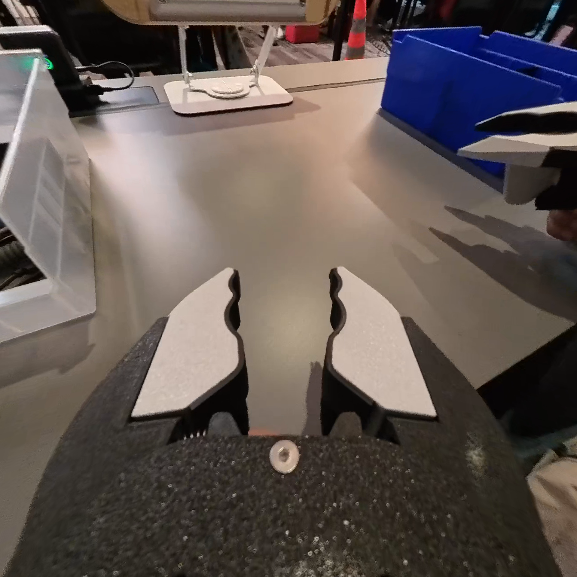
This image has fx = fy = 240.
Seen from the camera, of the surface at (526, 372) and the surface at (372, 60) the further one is the surface at (372, 60).
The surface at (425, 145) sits 15 inches from the camera.
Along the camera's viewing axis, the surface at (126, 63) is 51 inches out.
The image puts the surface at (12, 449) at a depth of 6 inches.
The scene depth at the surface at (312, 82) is 21 inches.
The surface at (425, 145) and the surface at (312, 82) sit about 13 inches from each other.
